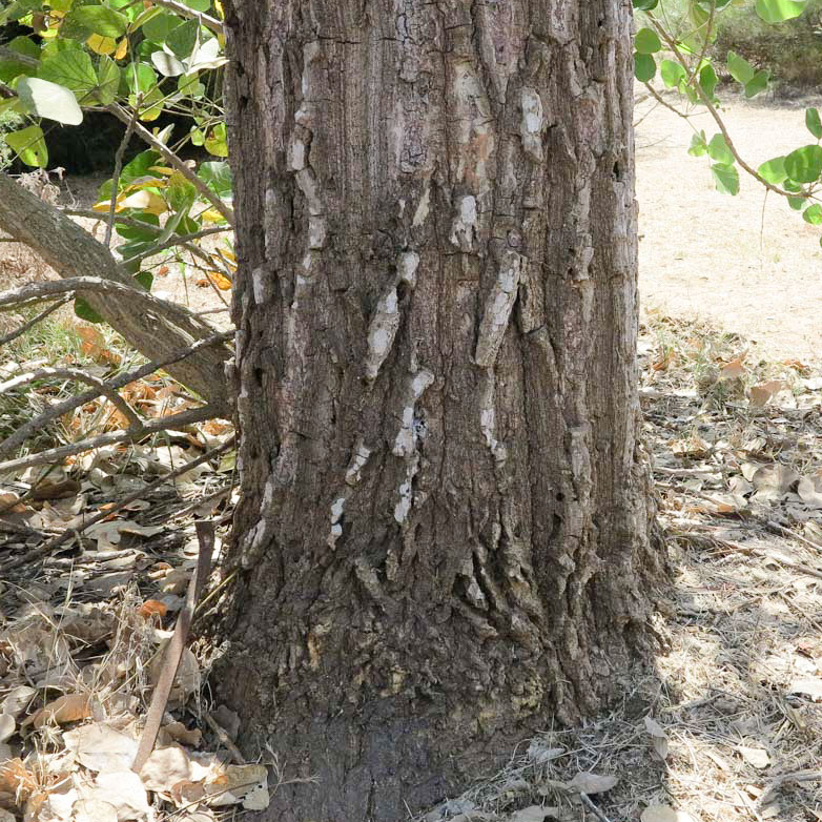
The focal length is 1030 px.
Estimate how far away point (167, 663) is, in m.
1.46
